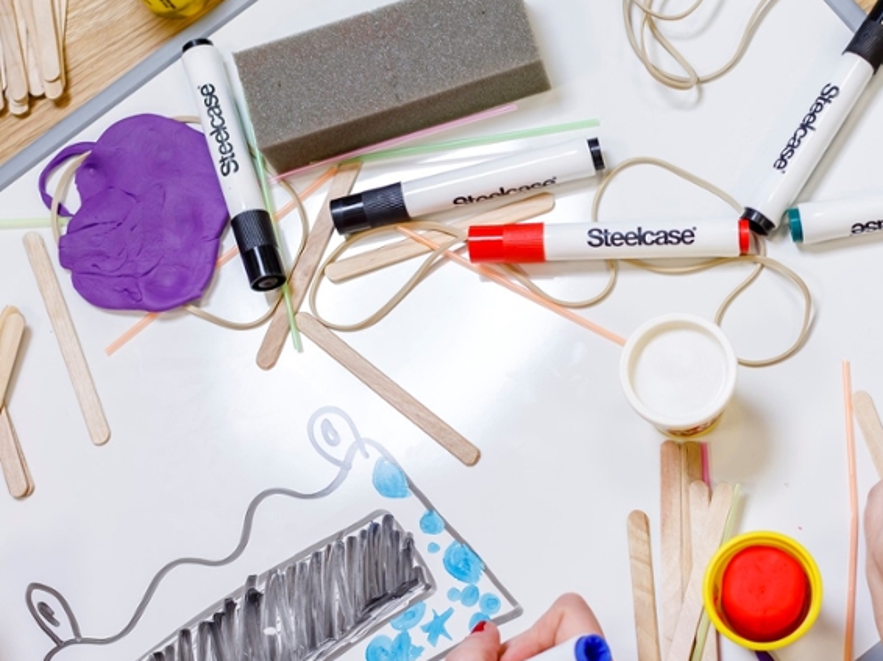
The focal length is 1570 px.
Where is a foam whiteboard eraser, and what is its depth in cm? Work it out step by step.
Pixel: (392, 70)
Endpoints: (251, 114), (529, 27)
Apparent size = √((529 - 251)² + (114 - 27)²) = 291 px
True size ≈ 13.0 cm
Distance from the camera = focal length × true size / apparent size = 1570 × 13.0 / 291 = 70.1 cm
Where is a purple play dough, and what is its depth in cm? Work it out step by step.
Pixel: (142, 215)
Endpoints: (134, 309), (152, 116)
Apparent size = √((152 - 134)² + (309 - 116)²) = 194 px
True size ≈ 9.0 cm
Distance from the camera = focal length × true size / apparent size = 1570 × 9.0 / 194 = 72.8 cm
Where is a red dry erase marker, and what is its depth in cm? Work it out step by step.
Pixel: (607, 240)
Endpoints: (467, 243), (751, 237)
Apparent size = √((751 - 467)² + (243 - 237)²) = 284 px
True size ≈ 12.6 cm
Distance from the camera = focal length × true size / apparent size = 1570 × 12.6 / 284 = 69.7 cm
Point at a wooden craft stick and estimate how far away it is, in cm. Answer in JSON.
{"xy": [645, 629], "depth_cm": 67.6}
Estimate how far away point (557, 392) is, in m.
0.698
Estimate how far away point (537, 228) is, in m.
0.698
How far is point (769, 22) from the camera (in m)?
0.714
